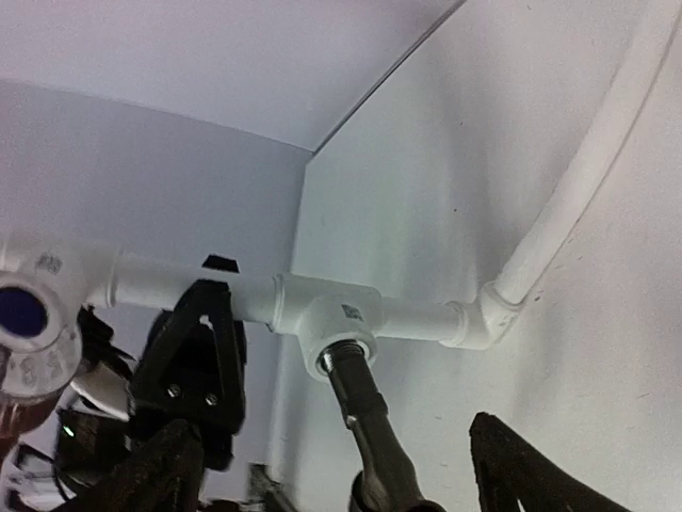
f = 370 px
Query: Which object, point (440,52) or point (321,287), has more distance to the camera?
Result: Point (440,52).
Query: Which object, point (66,298) or point (315,93), has more distance to the camera?
Result: Point (315,93).
Query: Which object, point (438,147) or point (26,189), has more distance to the camera?
Result: Point (26,189).
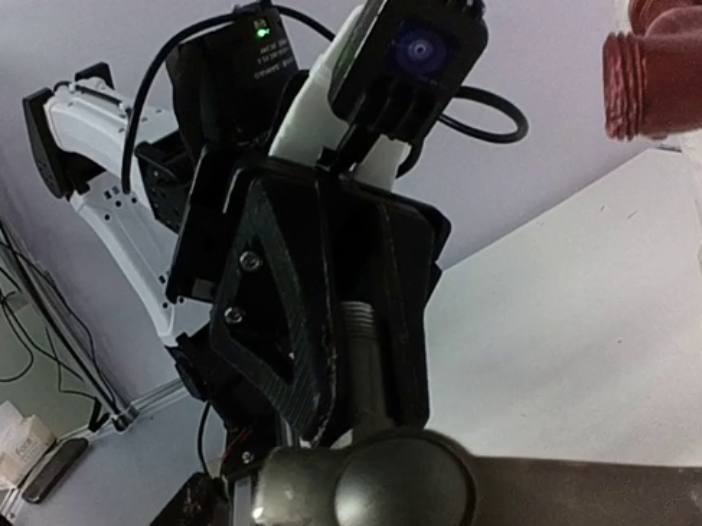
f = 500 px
Query: Which object, point (300,313) or point (352,36), has more distance to the camera?
Result: Point (352,36).
Query: Which object, point (437,398) or point (75,43), has more distance to the camera?
Result: Point (75,43).
Query: Which object, point (289,212) or point (482,239), has more distance to the camera?
Result: Point (482,239).
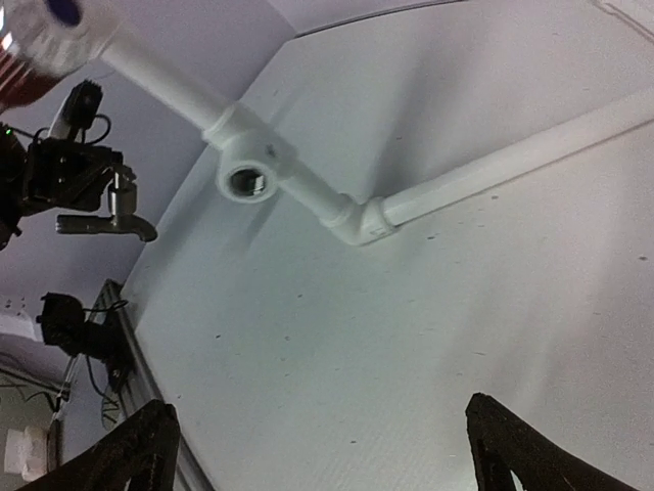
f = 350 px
Query: Which object, point (34,182) or point (151,152), has more distance to the camera?
Result: Point (151,152).
Query: Which object, point (126,351) or point (219,307), has more distance to the camera?
Result: Point (126,351).
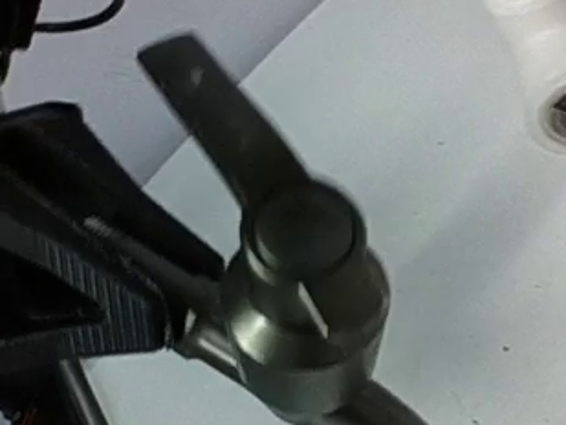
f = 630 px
Query: Which object, point (543,215) or point (46,182), has more distance to the camera?
Result: Point (543,215).
Query: Which object, point (326,11) or point (506,182), has more distance to the camera?
Result: Point (326,11).
